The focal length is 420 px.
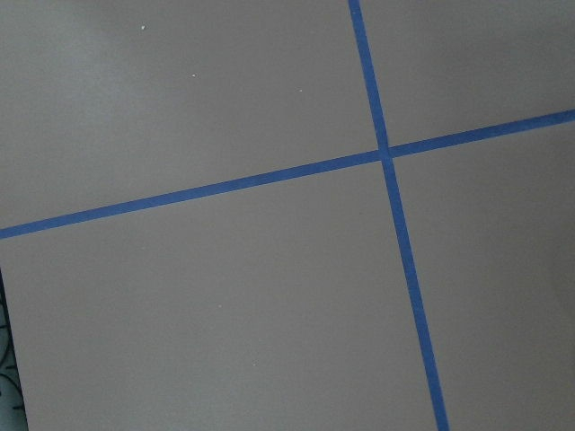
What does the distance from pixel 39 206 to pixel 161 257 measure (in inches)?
5.53

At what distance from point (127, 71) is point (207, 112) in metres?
0.09

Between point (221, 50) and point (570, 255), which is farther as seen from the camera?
point (221, 50)

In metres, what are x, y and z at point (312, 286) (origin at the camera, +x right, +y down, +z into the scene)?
(0.023, 0.064, 0.384)

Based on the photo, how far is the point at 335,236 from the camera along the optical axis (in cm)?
38.2

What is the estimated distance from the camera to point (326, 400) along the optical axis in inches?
14.94

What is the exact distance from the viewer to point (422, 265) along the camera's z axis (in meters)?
0.37

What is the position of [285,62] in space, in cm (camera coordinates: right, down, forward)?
(-0.2, -14.6, 39.3)

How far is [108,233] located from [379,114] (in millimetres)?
286

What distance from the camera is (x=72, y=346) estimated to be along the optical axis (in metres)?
0.42

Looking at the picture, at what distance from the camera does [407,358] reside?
0.37m

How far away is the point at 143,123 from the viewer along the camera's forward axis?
0.41 metres

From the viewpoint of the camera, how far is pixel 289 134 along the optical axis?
1.282 feet

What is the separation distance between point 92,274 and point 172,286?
0.277ft

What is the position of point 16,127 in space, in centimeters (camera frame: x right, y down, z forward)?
(-28.1, -9.3, 43.0)

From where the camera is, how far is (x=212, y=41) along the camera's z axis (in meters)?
0.40

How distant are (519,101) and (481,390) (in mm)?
253

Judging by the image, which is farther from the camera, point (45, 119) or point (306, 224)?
point (45, 119)

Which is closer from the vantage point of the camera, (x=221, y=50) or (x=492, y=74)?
(x=492, y=74)

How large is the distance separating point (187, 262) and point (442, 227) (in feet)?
0.78

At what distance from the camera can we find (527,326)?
14.04 inches
